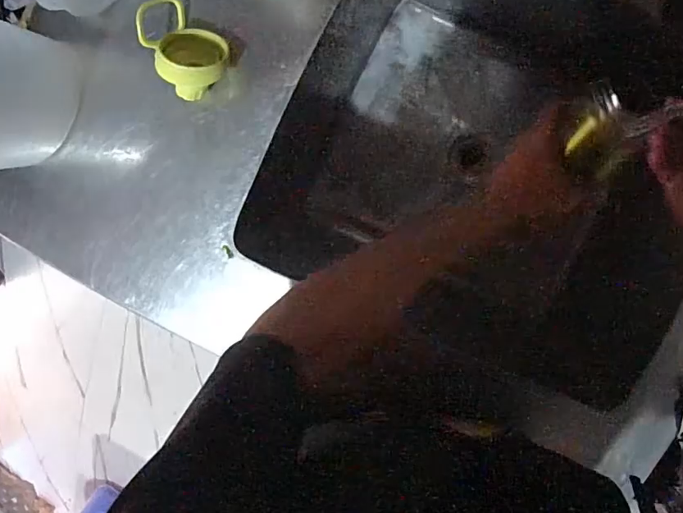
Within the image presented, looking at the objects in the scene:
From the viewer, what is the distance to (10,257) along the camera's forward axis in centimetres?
148.9

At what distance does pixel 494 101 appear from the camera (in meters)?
0.777

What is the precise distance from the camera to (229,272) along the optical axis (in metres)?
0.496

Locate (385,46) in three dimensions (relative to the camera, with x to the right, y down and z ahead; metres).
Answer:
(0.062, -0.341, 0.763)

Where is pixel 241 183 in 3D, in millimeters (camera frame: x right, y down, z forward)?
(-97, -71, 478)

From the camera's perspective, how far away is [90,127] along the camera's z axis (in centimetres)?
48.1

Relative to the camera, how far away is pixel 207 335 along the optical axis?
0.511m

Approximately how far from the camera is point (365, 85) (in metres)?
0.774

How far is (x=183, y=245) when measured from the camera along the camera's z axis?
0.496 m

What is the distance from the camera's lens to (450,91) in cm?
77.5

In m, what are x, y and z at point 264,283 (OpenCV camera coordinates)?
(-0.076, 0.025, 0.492)

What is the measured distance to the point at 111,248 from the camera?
507 mm
